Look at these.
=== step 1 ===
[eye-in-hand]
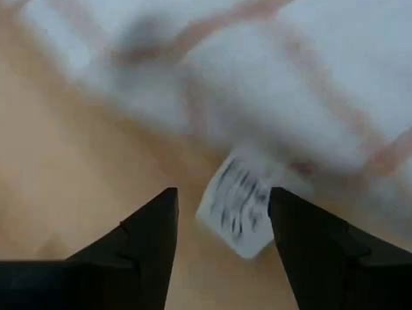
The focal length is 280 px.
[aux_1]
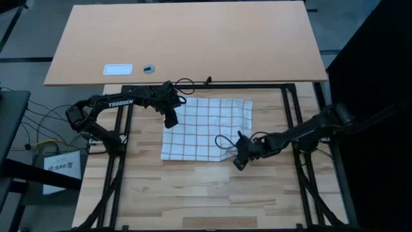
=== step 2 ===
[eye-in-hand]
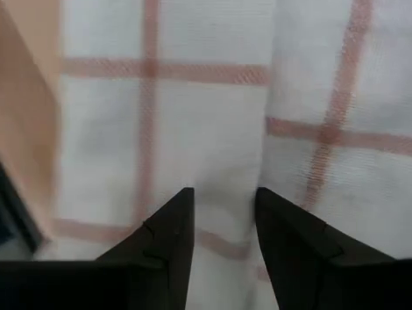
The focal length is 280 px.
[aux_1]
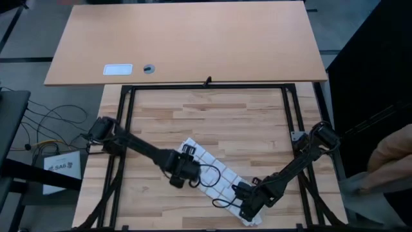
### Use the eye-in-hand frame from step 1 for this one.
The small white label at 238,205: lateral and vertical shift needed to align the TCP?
right: 0.2 inches, then down: 0.4 inches

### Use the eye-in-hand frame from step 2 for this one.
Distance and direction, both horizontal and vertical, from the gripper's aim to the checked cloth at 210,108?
left: 0.3 inches, then up: 1.3 inches

